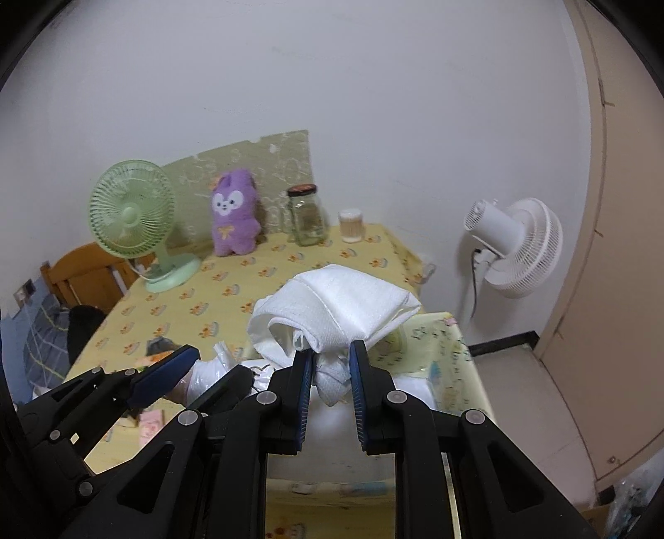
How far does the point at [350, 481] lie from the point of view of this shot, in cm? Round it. 18
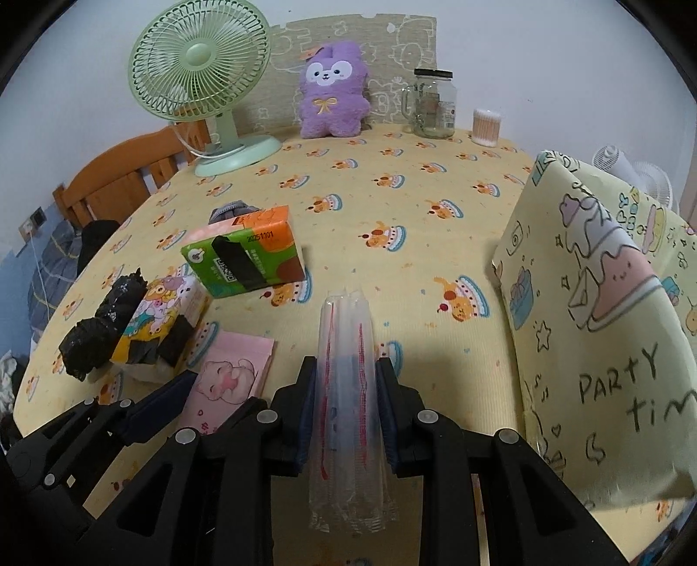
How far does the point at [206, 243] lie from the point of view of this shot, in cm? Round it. 14
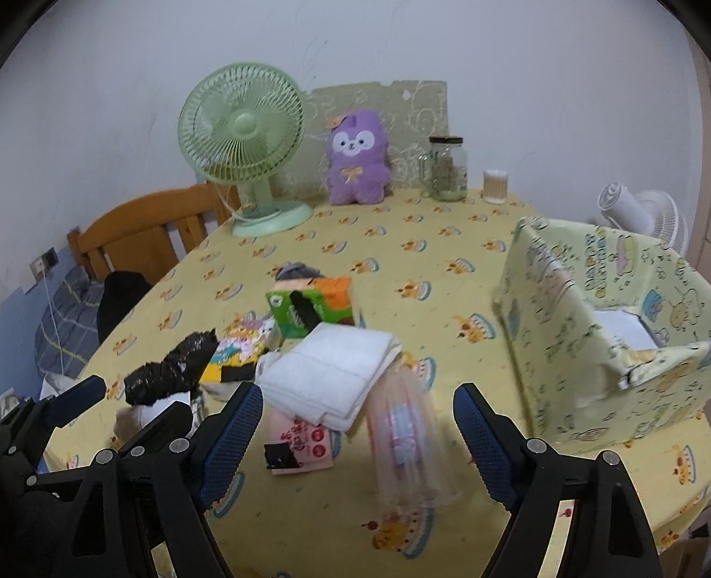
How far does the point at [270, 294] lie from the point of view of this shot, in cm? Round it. 23
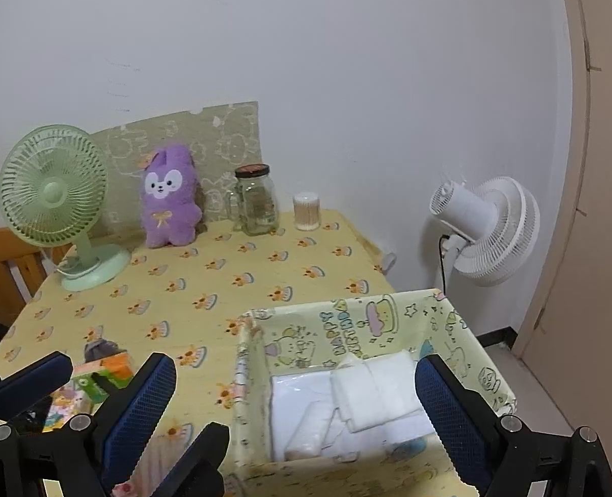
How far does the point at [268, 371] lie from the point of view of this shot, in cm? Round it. 29
